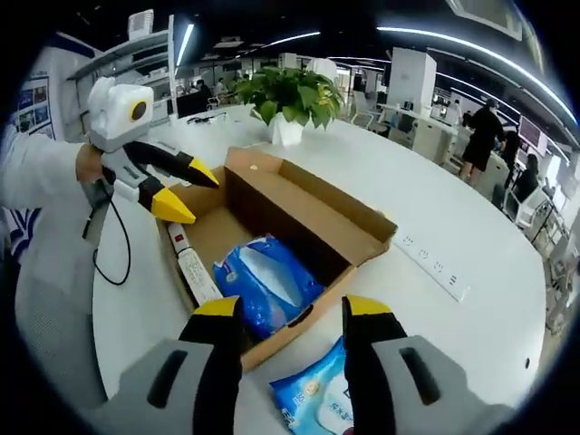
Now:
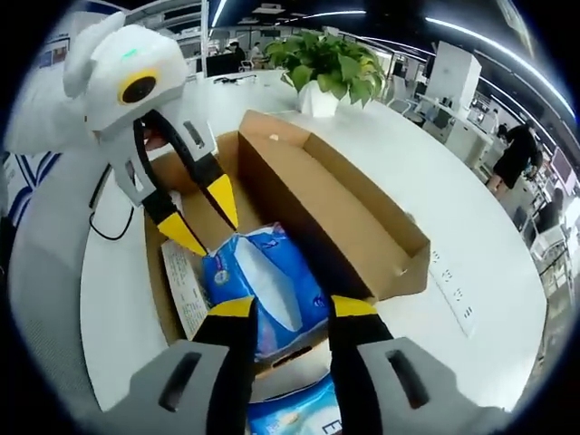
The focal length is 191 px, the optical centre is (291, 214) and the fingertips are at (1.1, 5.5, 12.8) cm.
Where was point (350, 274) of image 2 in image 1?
[331, 255]
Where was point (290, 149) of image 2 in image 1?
[269, 175]
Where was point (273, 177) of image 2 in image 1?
[259, 197]
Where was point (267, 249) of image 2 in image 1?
[266, 250]
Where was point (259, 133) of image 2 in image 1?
[242, 165]
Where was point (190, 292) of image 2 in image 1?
[209, 289]
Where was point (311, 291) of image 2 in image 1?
[305, 277]
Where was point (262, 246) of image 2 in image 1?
[261, 249]
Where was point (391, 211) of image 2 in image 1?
[364, 212]
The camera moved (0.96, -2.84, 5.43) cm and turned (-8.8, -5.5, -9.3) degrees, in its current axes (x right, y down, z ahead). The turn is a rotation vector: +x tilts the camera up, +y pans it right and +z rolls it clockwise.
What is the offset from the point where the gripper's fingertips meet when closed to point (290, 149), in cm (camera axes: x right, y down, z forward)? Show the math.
Same point in image 1: (269, 175)
Lens distortion: small
Without the rotation = (269, 175) rotated by (8.8, 5.5, 9.3) degrees = (296, 142)
Parallax in y = 142 - 149 = -7 px, too small to triangulate
Depth by eye ~ 32.9 cm
Right of the camera ~ -0.1 cm
Down from the camera ~ -11.7 cm
Offset = (right, down, depth) - fingertips = (-0.1, -11.7, 32.9) - (1.1, 5.5, 12.8) = (-1.2, -17.2, 20.1) cm
Between the fingers? no
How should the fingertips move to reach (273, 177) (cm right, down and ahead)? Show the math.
Same point in image 1: (259, 197)
Lens distortion: small
Without the rotation = (259, 197) rotated by (8.8, 5.5, 9.3) degrees = (283, 164)
Parallax in y = 164 - 177 = -13 px
Pixels from centre = 164 - 214 = -50 px
Depth = (focal length * move down - pixels from centre * move ahead) / parallax = (191 * (-2.84) - (-50) * 5.43) / (-13) = (-542.44 - (-271.5)) / (-13) = -270.94 / (-13) = 20.8 cm
Right of the camera = (x - centre x) * depth / focal length = (273 - 291) * 20.8 / 191 = -2.0 cm
Down from the camera = (y - centre y) * depth / focal length = (177 - 214) * 20.8 / 191 = -4.0 cm
Offset = (right, down, depth) - fingertips = (-2.0, -4.0, 20.8) - (1.1, 5.5, 12.8) = (-3.1, -9.5, 8.0) cm
Between the fingers? no
